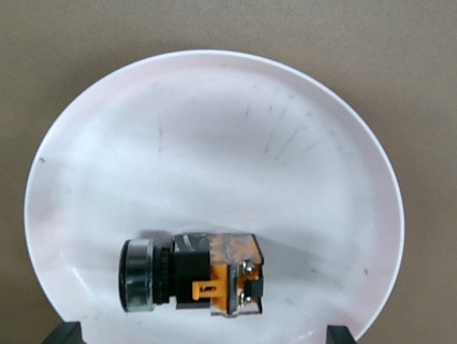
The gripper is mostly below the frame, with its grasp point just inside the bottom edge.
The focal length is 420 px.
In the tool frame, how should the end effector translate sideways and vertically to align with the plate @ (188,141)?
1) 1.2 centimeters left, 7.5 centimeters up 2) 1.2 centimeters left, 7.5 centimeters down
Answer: 1
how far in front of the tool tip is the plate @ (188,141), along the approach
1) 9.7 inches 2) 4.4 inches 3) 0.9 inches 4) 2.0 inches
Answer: 4
